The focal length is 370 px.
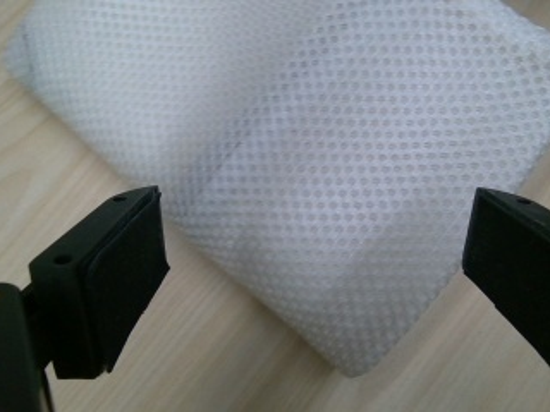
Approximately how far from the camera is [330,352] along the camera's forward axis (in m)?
0.14

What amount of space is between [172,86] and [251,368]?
0.12 m

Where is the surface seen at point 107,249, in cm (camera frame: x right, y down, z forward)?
(-3.2, 0.8, 7.2)

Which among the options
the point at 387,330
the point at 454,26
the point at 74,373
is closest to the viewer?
the point at 74,373

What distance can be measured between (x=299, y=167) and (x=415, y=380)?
96 millimetres

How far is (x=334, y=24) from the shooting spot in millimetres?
165

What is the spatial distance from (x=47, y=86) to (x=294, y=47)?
0.11 metres

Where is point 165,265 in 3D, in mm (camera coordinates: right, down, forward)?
(-29, 16, 101)

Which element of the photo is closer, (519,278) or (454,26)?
(519,278)

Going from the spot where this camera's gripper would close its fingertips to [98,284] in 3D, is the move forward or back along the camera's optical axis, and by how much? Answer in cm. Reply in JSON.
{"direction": "back", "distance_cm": 4.2}

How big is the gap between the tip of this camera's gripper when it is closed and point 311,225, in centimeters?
3.2

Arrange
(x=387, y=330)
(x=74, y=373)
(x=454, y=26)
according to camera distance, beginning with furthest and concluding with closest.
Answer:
(x=454, y=26), (x=387, y=330), (x=74, y=373)

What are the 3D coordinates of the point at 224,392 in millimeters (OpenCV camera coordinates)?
(-19, 72, 144)

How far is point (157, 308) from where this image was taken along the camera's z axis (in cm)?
15.2

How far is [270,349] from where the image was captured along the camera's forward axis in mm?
148

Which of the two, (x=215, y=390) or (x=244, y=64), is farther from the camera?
(x=244, y=64)

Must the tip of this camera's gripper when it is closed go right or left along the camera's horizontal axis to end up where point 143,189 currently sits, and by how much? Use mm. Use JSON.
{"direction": "left", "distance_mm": 48}

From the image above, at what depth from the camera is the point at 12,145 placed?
0.17 metres

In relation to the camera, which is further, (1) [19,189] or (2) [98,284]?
(1) [19,189]

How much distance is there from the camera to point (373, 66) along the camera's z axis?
0.16 metres

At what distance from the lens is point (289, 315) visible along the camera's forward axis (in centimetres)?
14.3

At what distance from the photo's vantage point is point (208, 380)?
0.476 feet

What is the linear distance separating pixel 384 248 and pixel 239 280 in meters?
0.06

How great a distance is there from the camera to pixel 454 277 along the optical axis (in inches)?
6.10

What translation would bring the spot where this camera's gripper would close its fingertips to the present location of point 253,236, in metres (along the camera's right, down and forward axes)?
(-0.022, 0.010, 0.035)

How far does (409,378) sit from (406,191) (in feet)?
0.24

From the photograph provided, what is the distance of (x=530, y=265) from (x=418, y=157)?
0.08 meters
